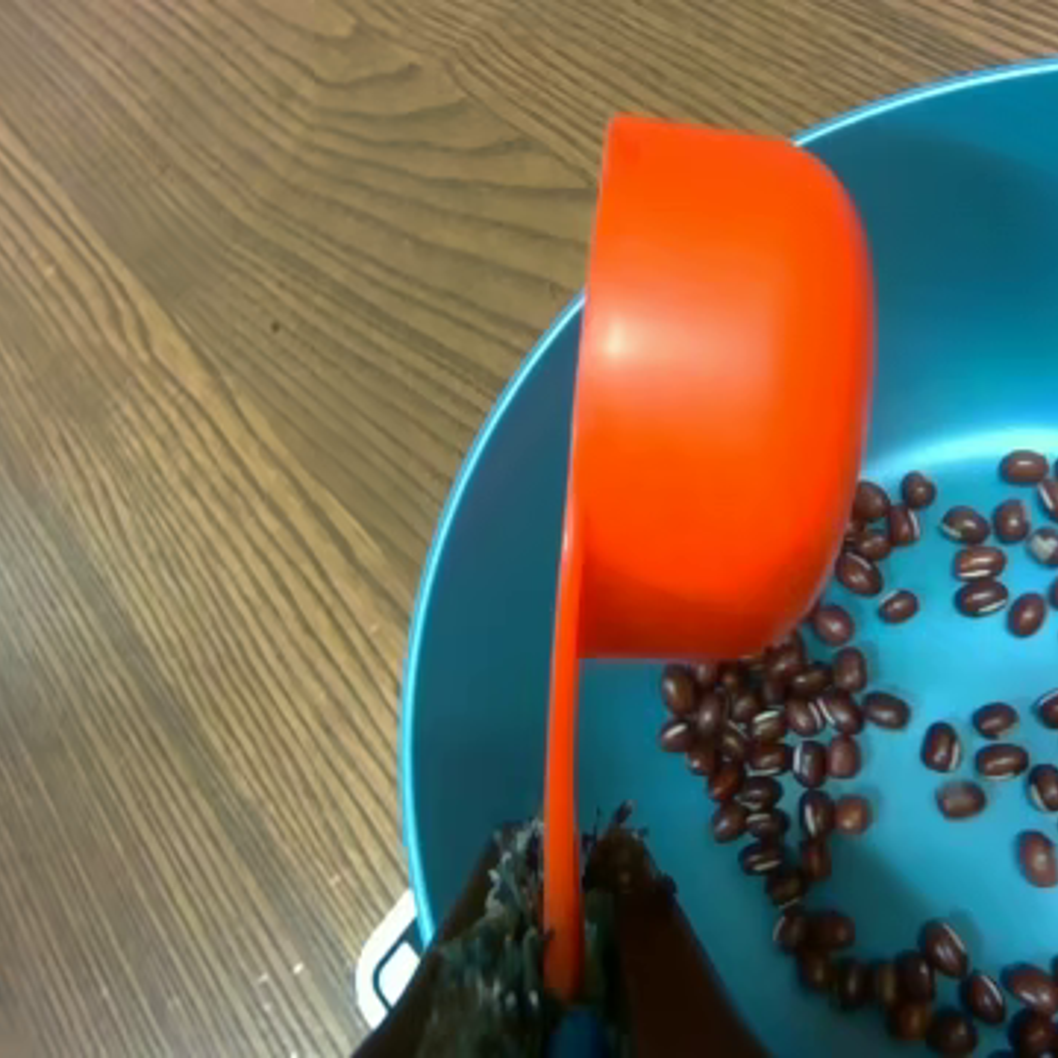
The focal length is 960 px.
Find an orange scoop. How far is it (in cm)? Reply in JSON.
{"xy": [724, 357], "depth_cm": 8.6}
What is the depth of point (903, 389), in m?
0.176
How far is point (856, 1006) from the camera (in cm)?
15.4
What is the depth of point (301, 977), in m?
0.235
